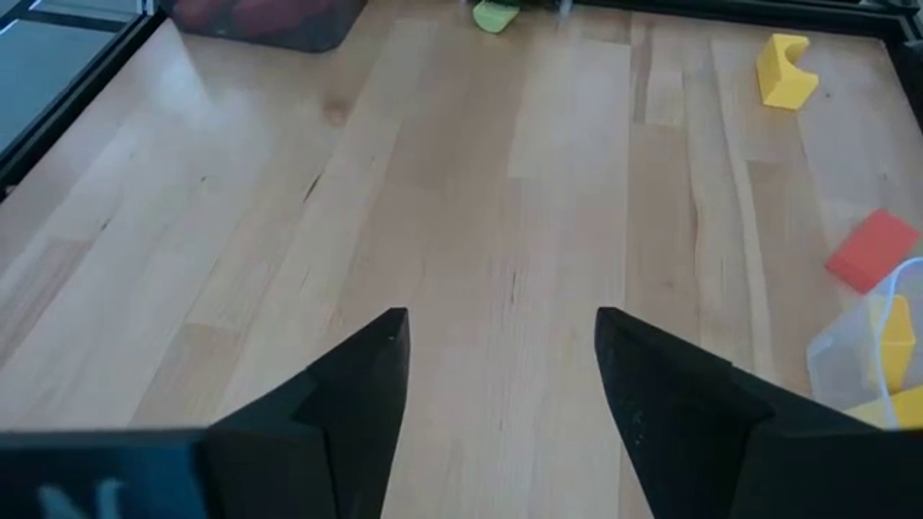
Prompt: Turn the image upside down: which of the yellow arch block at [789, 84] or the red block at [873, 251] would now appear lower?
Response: the yellow arch block

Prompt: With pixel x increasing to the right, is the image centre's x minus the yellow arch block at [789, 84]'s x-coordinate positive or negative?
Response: negative

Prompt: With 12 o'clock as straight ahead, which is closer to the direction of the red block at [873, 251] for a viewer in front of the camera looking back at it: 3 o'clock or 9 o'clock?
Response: 9 o'clock

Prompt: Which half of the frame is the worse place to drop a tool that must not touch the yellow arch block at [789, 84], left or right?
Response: right

